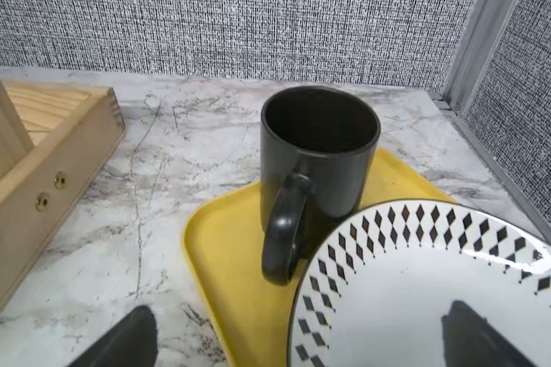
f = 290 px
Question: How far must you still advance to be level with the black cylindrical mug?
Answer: 15.9 cm

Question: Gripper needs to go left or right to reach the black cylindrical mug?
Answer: right

